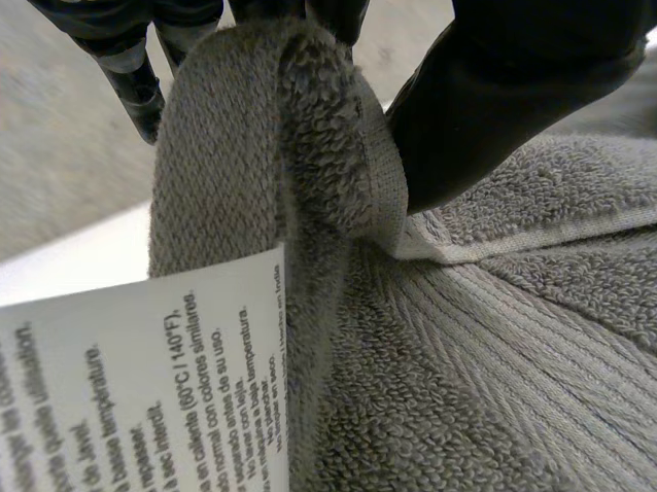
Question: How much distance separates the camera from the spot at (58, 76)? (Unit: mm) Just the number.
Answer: 443

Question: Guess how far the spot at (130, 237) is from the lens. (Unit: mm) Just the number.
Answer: 440

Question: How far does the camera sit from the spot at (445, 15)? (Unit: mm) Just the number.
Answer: 695

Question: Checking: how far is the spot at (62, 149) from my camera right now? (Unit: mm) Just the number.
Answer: 463

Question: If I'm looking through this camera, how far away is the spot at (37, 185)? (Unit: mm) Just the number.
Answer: 460

